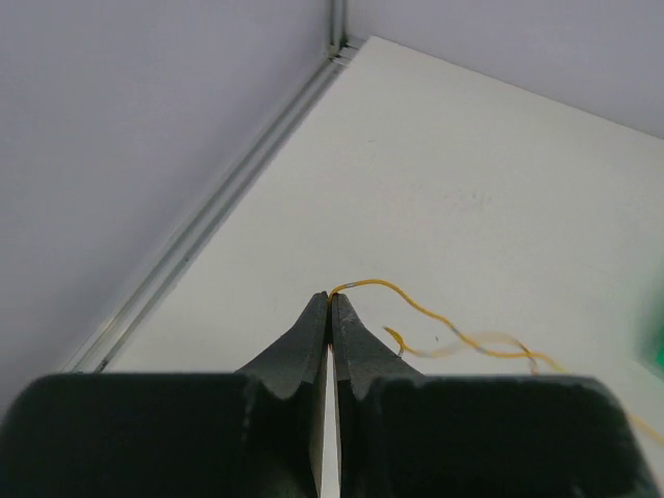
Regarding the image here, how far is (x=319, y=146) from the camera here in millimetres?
567

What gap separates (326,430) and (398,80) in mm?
630

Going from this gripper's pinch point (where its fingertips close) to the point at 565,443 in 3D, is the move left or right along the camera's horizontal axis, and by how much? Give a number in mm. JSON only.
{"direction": "right", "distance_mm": 19}

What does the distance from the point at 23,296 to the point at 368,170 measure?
1.344ft

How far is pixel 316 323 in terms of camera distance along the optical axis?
0.361ft

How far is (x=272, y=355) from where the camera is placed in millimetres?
88

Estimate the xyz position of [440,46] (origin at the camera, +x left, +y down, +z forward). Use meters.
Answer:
(-0.165, -0.327, 0.632)

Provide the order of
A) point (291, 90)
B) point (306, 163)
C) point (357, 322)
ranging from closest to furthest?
point (357, 322) < point (306, 163) < point (291, 90)

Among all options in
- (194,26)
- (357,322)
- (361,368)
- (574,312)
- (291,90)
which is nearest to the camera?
(361,368)

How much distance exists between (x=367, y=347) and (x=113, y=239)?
0.446 m

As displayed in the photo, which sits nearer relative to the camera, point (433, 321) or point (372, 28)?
point (433, 321)

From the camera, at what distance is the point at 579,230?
1.650ft

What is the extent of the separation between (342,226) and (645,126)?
0.463 metres

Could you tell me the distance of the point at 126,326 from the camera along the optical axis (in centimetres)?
47.7

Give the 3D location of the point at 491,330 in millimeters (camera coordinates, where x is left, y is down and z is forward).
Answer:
(-173, 83, 448)

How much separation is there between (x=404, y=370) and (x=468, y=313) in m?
0.405

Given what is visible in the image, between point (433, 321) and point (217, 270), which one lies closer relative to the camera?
point (433, 321)

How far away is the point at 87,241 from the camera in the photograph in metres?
0.423

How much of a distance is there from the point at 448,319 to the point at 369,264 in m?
0.109

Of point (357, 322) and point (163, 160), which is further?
point (163, 160)

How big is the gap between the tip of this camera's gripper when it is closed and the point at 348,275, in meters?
0.330

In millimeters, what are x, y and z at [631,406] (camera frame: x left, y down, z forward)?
(-303, 154, 412)

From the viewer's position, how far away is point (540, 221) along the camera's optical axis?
1.672ft

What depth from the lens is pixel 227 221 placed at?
51.5cm

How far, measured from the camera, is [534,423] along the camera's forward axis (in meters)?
0.031

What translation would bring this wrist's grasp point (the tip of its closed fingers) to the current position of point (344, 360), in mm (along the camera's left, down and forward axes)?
(-4, 5, -64)

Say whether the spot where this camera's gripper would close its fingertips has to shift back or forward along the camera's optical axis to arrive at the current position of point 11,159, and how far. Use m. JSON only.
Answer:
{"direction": "forward", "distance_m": 0.168}
